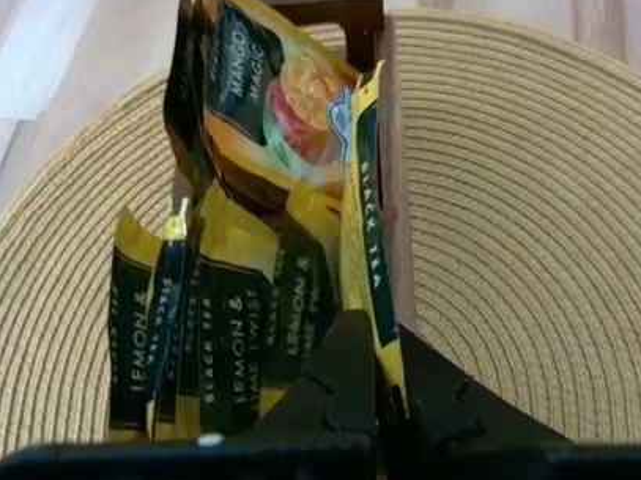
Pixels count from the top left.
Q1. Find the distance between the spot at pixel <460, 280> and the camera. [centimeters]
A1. 19.9 centimeters

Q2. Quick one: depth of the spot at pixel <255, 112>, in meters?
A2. 0.147 meters

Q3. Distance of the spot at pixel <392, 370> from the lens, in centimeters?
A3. 8.1 centimeters

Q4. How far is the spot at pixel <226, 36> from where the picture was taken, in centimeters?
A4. 14.7 centimeters

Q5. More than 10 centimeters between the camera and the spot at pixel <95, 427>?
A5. Yes

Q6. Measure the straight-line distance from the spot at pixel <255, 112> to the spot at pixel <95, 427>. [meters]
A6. 0.137 meters

